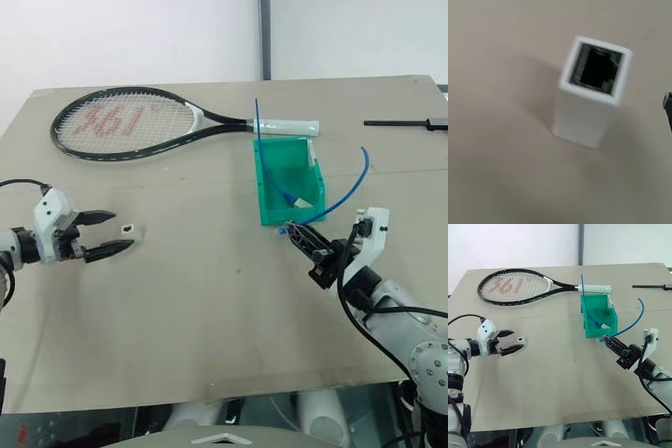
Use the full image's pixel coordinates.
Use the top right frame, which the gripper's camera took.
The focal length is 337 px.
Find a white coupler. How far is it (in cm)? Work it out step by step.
Pixel: (592, 92)
Opposite edges: (557, 81), (620, 101)
Size in the image = √((620 - 557)² + (101 - 81)²) = 66 px
Real size ≈ 2.0 cm
Distance from the camera = focal length · real size / size in the image = 337 · 2.0 / 66 = 10.2 cm
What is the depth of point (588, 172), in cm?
11.8
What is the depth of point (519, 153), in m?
0.123
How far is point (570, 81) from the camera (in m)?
0.106
